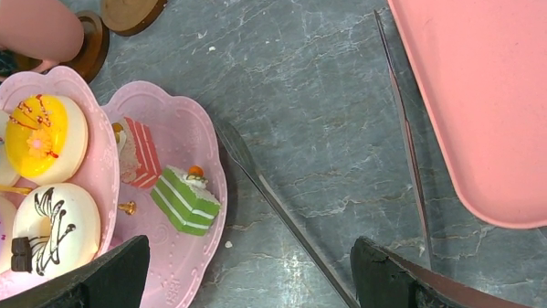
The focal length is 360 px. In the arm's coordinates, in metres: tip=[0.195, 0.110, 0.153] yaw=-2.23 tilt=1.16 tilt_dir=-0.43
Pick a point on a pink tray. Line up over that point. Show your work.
Pink tray: at (475, 37)
Spot straight below the gripper: (337, 261)
Offset right in the picture ≈ 0.111 m
Offset up in the picture ≈ 0.153 m
Picture right, in the arm's axes = (cos(yaw), sin(yaw)) = (cos(-2.23), sin(-2.23)) = (-0.612, -0.790)
Picture up, in the arm's axes = (-sin(yaw), cos(yaw)) = (0.790, -0.612)
Move = offset right · picture right + offset up · picture up = 0.111 · (-0.612, -0.790) + 0.153 · (0.790, -0.612) = (0.053, -0.181) m
New position = tip + move = (0.195, 0.110) + (0.053, -0.181) = (0.248, -0.071) m
Length of the move = √(0.053² + (-0.181)²) = 0.189 m
Lined up already (within 0.02 m)? 0.189 ≥ 0.02, so no
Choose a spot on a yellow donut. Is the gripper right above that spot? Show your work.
Yellow donut: at (47, 135)
Spot straight below the gripper: (337, 261)
Offset right in the picture ≈ -0.161 m
Offset up in the picture ≈ 0.085 m
Picture right, in the arm's axes = (cos(yaw), sin(yaw)) = (cos(-2.23), sin(-2.23)) = (-0.612, -0.790)
Picture up, in the arm's axes = (-sin(yaw), cos(yaw)) = (0.790, -0.612)
Move = offset right · picture right + offset up · picture up = -0.161 · (-0.612, -0.790) + 0.085 · (0.790, -0.612) = (0.166, 0.075) m
New position = tip + move = (0.195, 0.110) + (0.166, 0.075) = (0.361, 0.185) m
Length of the move = √(0.166² + 0.075²) = 0.182 m
Lined up (within 0.02 m)? 0.182 ≥ 0.02, so no
